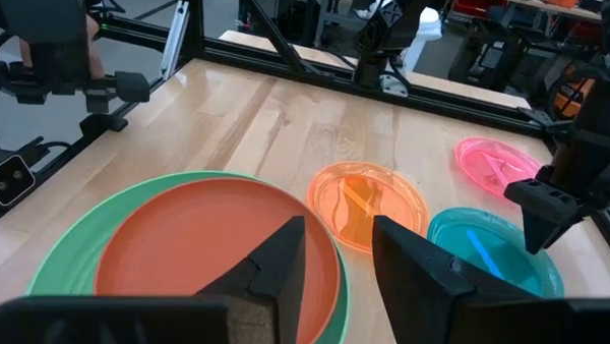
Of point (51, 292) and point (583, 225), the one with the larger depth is point (583, 225).
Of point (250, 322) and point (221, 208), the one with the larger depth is point (221, 208).
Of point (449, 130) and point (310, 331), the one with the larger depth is point (449, 130).
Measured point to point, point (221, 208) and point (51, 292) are 150 mm apart.
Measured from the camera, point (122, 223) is 284 mm away.
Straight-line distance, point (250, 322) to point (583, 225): 598 mm.
